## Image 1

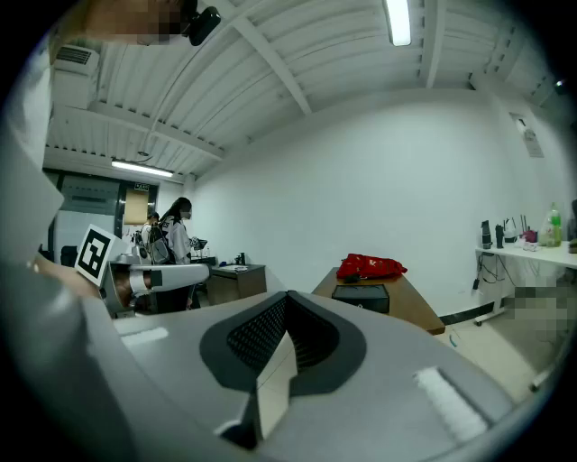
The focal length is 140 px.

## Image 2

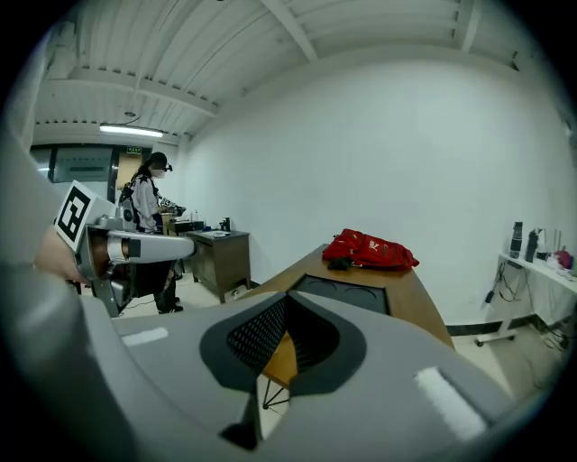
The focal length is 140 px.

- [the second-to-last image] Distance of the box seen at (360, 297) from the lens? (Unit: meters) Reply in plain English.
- The z-distance from the camera to the box seen at (360, 297) is 0.50 m.
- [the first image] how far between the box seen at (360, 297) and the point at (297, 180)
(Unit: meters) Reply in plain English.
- The Euclidean distance from the box seen at (360, 297) to the point at (297, 180) measures 1.42 m.
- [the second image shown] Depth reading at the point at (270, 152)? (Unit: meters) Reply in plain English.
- The point at (270, 152) appears at a camera distance of 1.31 m.
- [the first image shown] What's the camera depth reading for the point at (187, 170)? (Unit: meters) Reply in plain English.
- The point at (187, 170) has a depth from the camera of 2.74 m.
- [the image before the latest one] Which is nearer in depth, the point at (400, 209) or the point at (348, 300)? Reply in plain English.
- Weighing the point at (400, 209) against the point at (348, 300) for camera distance, the nearer is the point at (348, 300).
